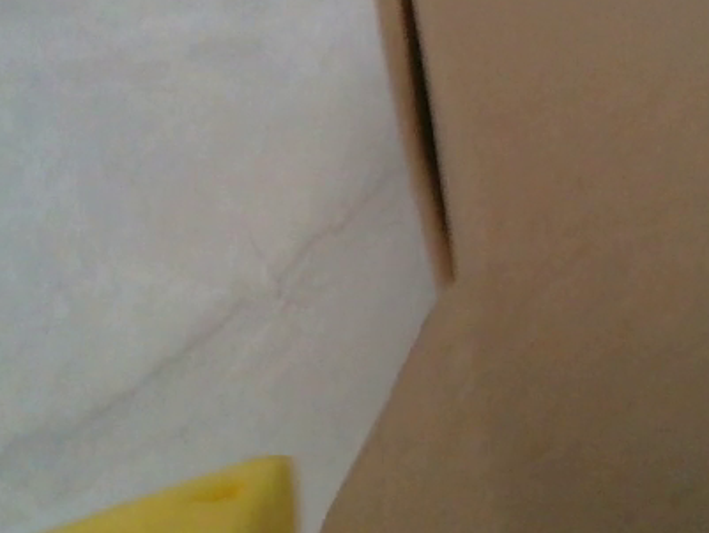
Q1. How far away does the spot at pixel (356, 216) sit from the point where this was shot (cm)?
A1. 18.3 cm.

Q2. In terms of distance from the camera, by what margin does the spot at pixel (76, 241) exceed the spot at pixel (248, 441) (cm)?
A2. 3.7 cm.

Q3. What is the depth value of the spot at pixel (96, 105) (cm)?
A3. 22.2 cm.

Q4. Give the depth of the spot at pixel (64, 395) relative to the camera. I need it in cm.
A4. 17.6 cm.

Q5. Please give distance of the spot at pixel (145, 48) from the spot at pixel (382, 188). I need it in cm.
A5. 10.1 cm.

